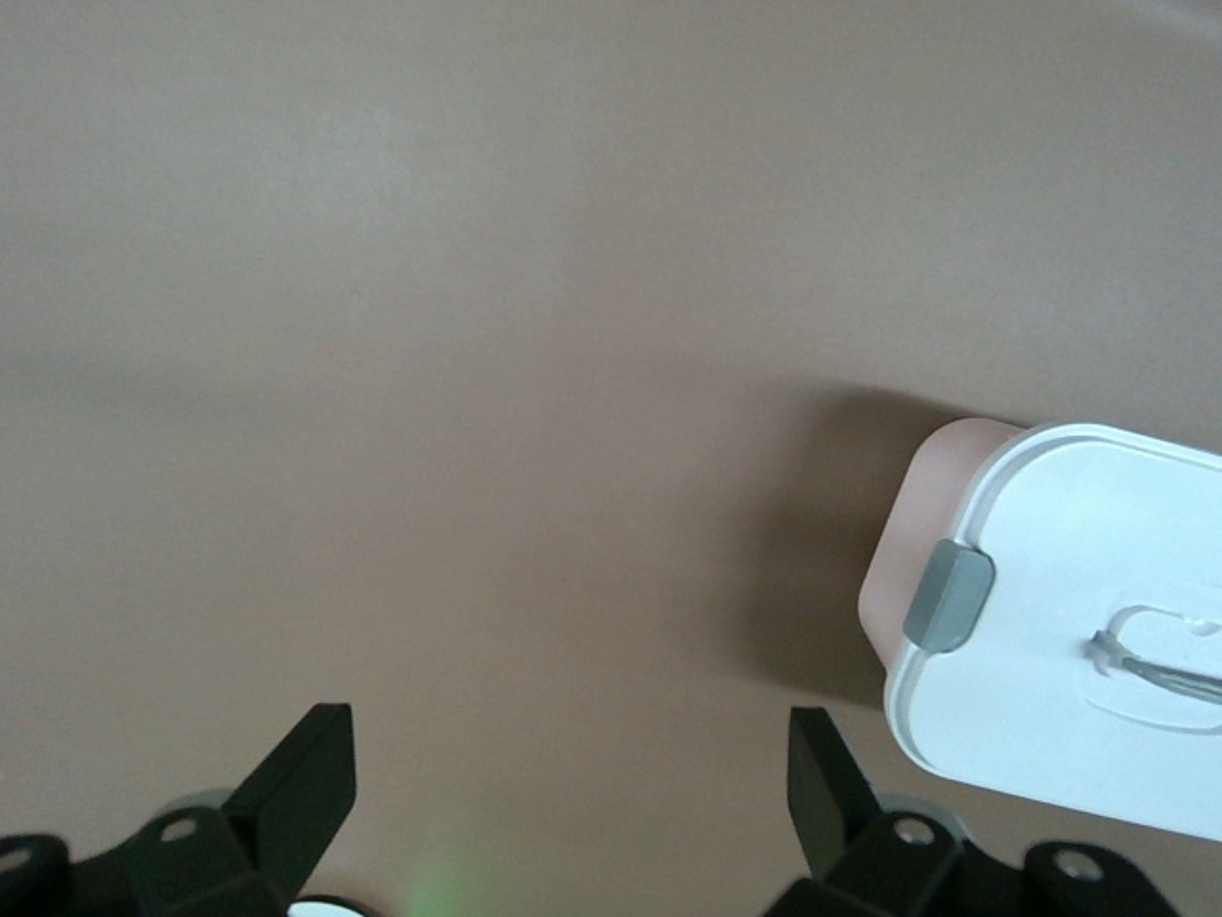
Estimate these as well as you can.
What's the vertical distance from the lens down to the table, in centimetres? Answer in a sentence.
It's 53.6 cm up.

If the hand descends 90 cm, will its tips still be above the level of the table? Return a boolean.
False

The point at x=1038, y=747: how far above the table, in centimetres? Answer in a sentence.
It's 14.8 cm up.

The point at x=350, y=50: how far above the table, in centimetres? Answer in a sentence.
Its height is 0.0 cm.

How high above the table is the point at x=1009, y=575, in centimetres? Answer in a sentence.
Its height is 15.1 cm.

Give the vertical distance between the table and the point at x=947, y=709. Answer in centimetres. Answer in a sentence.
It's 15.2 cm up.

